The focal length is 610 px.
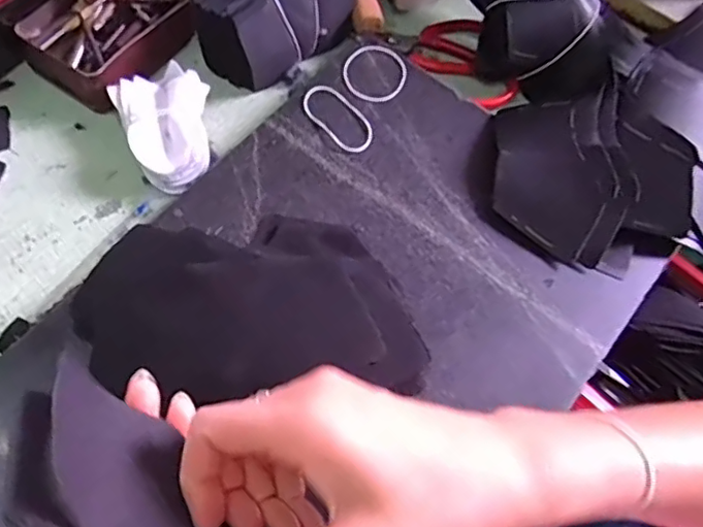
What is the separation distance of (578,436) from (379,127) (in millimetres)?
308

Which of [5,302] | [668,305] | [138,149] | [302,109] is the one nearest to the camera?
[5,302]

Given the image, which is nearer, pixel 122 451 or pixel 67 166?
pixel 122 451

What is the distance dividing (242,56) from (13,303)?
266mm

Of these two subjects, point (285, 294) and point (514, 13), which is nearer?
point (285, 294)

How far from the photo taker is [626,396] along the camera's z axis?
2.252 ft

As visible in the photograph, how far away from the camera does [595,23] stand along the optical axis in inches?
21.27

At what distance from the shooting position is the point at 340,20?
1.767ft

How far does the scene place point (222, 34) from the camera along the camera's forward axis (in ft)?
1.59

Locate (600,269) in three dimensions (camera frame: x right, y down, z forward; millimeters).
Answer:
(174, 5, 470)

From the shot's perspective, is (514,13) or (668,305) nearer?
(514,13)

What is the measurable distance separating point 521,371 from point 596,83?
0.26 metres

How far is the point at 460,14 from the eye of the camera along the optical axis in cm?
60.1

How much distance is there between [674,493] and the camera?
0.884 feet

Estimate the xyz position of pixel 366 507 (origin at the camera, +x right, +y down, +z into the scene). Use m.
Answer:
(0.004, 0.085, 0.214)

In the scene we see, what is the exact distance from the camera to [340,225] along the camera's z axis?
44.8cm

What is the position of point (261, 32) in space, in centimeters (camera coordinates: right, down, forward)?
(-7.5, -18.9, 49.5)

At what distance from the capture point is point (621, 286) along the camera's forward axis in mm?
469

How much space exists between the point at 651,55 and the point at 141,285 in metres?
0.46

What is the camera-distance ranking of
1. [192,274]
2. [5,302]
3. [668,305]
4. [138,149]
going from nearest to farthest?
[192,274]
[5,302]
[138,149]
[668,305]

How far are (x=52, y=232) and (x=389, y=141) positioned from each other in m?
0.27

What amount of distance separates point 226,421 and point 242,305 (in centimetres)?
11.4

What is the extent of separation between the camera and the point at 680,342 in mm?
718
